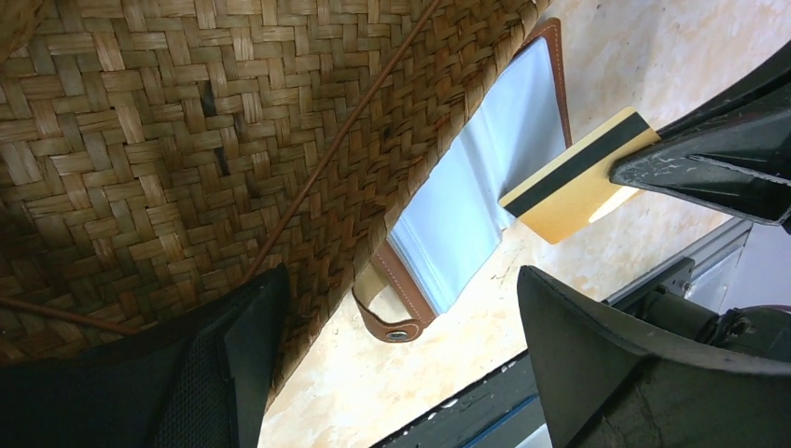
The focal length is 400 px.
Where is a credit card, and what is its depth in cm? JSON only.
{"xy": [560, 191], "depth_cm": 23.1}
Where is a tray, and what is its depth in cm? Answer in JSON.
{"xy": [187, 140], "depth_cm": 14.2}
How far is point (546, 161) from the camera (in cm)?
25.3
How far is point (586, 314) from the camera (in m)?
0.097
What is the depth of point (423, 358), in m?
0.272
